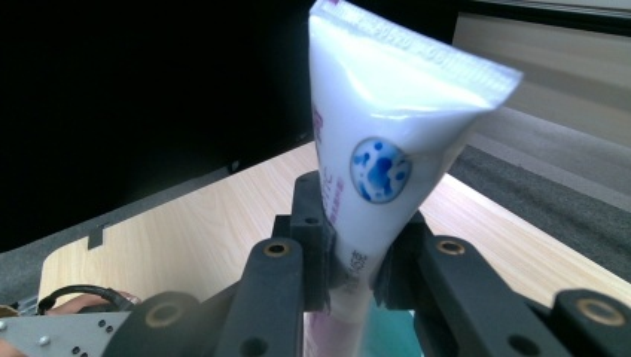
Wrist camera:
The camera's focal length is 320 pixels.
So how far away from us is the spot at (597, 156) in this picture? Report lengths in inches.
52.5 in
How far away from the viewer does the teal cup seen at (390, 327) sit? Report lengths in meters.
0.287 m
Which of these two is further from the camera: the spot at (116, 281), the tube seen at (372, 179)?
the spot at (116, 281)
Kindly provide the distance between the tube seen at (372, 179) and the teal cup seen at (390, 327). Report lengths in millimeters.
268 mm
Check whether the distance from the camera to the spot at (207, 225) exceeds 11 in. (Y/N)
Y
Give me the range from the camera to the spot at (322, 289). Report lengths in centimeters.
8.4 cm
